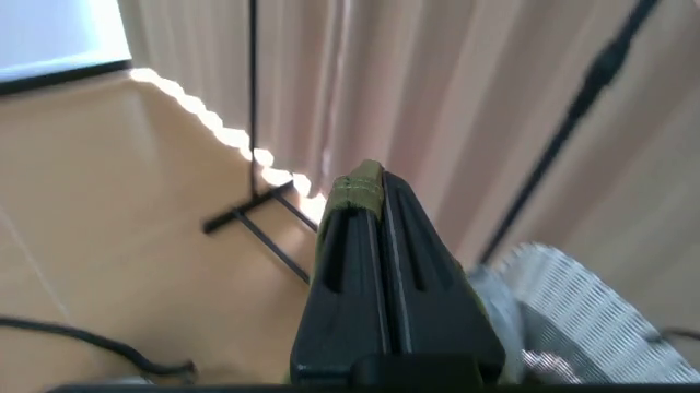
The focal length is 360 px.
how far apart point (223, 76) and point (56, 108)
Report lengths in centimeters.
88.2 centimeters
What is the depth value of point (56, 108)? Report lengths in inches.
56.8 inches
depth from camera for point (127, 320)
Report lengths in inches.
34.6 inches
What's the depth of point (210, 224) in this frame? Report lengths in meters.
1.106 meters
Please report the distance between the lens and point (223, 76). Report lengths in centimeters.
110.7 centimeters
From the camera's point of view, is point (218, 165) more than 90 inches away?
no
